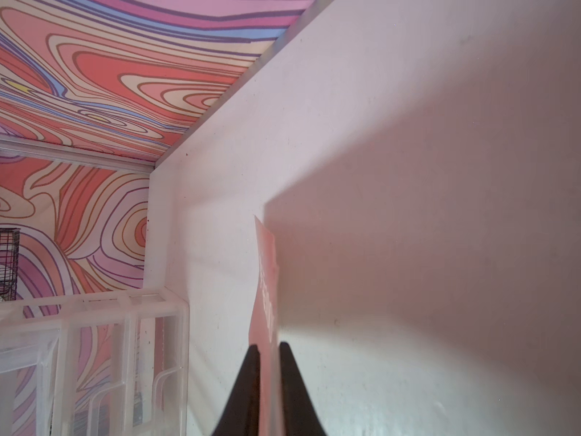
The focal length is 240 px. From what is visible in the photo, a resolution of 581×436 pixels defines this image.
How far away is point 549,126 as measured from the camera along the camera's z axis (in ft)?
0.269

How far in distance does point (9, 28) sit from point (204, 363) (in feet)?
1.332

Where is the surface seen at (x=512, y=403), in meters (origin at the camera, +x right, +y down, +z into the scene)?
(0.070, 0.055, 0.084)

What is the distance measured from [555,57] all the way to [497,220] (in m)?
0.048

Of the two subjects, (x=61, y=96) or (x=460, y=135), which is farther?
(x=61, y=96)

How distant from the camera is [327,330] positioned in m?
0.143

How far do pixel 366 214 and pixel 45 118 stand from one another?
2.110 ft

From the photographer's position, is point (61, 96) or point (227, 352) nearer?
point (227, 352)

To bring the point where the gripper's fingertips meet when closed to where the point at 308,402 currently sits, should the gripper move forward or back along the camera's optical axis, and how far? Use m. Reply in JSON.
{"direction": "back", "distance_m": 0.028}

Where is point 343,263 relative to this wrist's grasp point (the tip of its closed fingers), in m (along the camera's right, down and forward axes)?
(0.036, -0.027, 0.043)

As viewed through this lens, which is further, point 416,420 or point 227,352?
point 227,352

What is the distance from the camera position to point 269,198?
197 mm

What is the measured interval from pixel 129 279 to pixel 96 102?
506 millimetres

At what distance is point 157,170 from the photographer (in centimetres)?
60.1

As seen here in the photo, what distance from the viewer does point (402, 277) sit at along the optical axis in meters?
0.112

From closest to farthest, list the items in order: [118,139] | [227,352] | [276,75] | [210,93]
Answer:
[276,75] < [227,352] < [210,93] < [118,139]

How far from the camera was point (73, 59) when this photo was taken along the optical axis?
0.923 ft

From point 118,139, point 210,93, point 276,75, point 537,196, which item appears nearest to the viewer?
point 537,196

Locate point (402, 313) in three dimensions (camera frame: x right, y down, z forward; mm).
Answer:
(48, 39, 112)

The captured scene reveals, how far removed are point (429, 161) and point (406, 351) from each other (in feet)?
0.248

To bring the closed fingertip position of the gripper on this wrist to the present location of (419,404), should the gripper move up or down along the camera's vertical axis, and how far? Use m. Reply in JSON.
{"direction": "down", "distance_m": 0.020}

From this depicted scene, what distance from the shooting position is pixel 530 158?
8.5 cm

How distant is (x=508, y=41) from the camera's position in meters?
0.091

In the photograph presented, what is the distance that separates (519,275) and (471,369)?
3.5cm

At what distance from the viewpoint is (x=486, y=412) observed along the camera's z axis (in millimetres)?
88

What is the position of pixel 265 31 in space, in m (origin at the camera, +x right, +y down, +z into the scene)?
(-0.024, -0.164, 0.228)

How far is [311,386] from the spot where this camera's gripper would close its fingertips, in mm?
73
